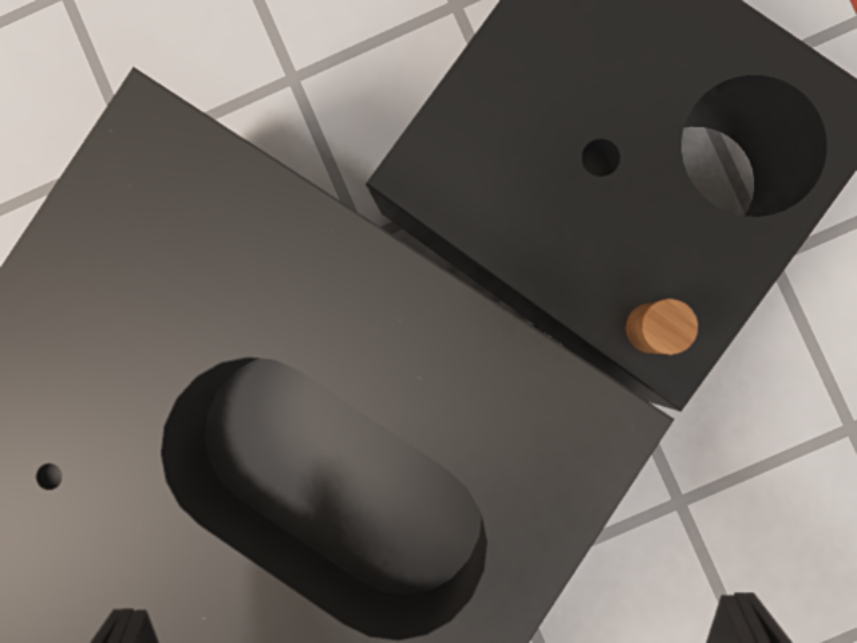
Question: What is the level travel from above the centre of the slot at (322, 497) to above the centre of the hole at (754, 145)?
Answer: 12 cm

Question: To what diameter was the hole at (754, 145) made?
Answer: 3 cm

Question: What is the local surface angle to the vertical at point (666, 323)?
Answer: 90 deg

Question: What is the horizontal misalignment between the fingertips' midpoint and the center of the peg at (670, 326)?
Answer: 7 cm

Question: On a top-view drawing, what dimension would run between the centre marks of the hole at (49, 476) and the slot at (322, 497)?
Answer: 6 cm

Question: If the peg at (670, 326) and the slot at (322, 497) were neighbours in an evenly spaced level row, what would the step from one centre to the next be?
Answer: 8 cm

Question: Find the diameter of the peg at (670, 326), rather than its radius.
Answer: 1 cm

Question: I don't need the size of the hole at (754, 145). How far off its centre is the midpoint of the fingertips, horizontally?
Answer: 12 cm

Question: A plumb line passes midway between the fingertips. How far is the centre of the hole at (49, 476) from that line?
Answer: 8 cm

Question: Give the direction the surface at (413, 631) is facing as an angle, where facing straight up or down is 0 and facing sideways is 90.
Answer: 89 deg

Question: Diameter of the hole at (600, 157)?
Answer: 1 cm

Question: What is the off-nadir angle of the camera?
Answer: 3 deg

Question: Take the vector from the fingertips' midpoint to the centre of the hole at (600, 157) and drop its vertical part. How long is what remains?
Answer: 10 cm

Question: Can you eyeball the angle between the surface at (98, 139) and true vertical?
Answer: 90 deg

